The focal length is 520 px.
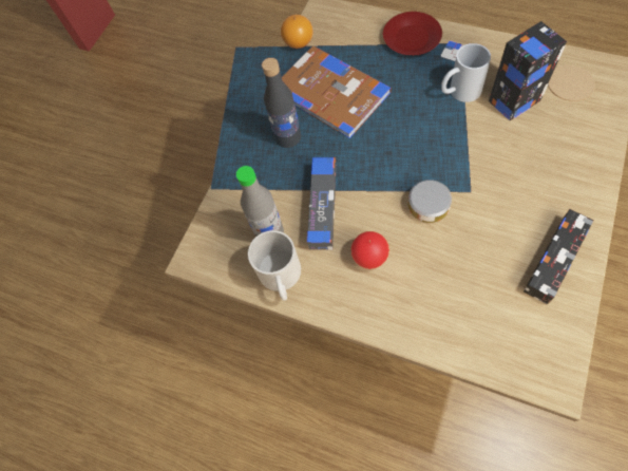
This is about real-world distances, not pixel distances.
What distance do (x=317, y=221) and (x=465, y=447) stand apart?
839 millimetres

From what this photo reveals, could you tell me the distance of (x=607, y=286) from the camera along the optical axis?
5.198 ft

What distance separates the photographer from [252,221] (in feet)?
3.210

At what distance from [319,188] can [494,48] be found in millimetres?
568

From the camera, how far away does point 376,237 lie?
98.7cm

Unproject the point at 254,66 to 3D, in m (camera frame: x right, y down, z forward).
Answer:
(-0.145, -0.416, 1.281)

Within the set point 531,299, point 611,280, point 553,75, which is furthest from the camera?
point 611,280

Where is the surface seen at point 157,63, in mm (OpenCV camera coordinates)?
(-644, -707, 2158)

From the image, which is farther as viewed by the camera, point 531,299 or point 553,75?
point 553,75

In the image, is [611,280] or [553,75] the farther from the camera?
[611,280]

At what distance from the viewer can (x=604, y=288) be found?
1583 mm

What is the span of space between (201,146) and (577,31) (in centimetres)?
152.4

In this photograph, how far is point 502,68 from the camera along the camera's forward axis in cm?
106.0

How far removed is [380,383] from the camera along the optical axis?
5.035 ft

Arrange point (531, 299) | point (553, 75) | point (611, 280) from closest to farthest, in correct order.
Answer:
point (531, 299) < point (553, 75) < point (611, 280)

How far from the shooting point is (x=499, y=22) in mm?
2068

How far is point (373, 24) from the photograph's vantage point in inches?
51.21

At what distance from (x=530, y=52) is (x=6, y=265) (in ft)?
5.769

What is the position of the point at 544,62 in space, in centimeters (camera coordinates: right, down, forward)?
(44.9, -33.7, 100.9)

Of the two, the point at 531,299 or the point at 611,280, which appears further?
the point at 611,280

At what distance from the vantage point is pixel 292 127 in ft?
3.653

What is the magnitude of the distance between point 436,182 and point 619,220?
0.960m

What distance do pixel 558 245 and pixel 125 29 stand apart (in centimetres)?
203.2
